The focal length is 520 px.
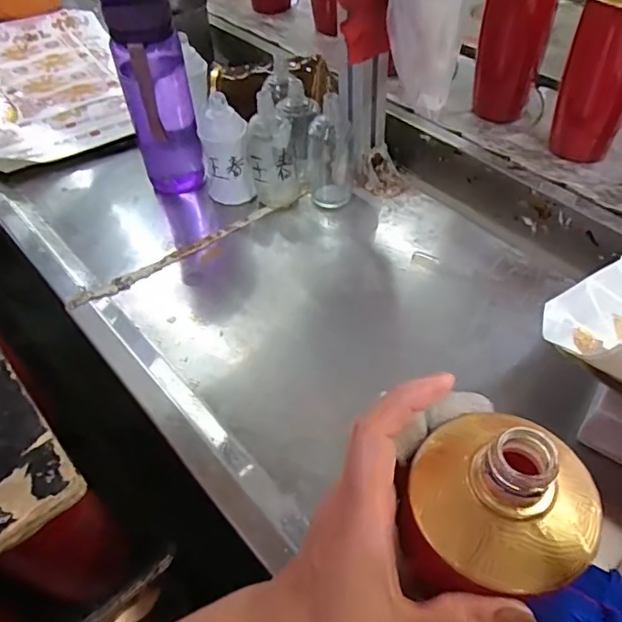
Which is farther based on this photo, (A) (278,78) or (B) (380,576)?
(A) (278,78)

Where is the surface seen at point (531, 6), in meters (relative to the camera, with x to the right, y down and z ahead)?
(0.250, -0.340, 0.604)

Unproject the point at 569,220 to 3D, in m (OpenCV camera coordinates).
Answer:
(0.283, -0.097, 0.565)

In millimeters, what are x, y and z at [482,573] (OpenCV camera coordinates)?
(66, 101, 190)

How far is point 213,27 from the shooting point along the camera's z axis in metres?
0.890

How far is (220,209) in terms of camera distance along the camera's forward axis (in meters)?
0.657

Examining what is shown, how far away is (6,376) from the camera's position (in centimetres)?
38.8

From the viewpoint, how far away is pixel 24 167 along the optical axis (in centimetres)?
69.0

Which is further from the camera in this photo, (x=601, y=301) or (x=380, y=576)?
(x=601, y=301)

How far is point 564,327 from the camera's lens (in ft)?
1.326

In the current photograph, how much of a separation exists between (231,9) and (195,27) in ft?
0.601

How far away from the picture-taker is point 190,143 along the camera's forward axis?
2.070 feet

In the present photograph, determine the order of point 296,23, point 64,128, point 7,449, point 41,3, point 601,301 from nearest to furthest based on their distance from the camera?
1. point 7,449
2. point 601,301
3. point 64,128
4. point 296,23
5. point 41,3

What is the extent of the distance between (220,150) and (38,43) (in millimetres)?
567

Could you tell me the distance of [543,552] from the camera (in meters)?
0.188

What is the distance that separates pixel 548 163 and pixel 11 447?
0.620m

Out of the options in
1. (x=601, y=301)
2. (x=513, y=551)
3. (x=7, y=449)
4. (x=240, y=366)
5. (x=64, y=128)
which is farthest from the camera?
(x=64, y=128)

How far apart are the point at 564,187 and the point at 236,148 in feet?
1.220

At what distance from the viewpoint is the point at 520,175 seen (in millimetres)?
598

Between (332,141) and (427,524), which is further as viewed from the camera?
(332,141)

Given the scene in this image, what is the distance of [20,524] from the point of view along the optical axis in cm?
31.5

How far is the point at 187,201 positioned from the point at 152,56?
167mm
